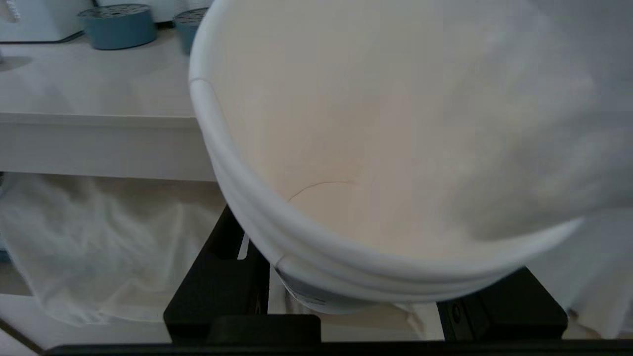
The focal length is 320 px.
The distance from the camera to pixel (x=27, y=82) comes out to 45.9 centimeters.
From the lens, pixel (x=126, y=153) is about 41.8 centimeters away.
The depth of pixel (x=98, y=274) is 76.2 centimeters.
Between pixel (x=591, y=291) and pixel (x=62, y=151), the one that comes first in depth is pixel (x=62, y=151).
The distance from pixel (x=27, y=82) to pixel (x=146, y=198) is 30.3 centimeters.
Seen from the camera, pixel (x=186, y=181) lies at a depth of 70.3 centimeters.
Judging by eye, pixel (x=146, y=198) is 69.7 centimeters from the camera.
The segment joining pixel (x=62, y=151) and pixel (x=98, y=274) has a length of 46.5 centimeters.
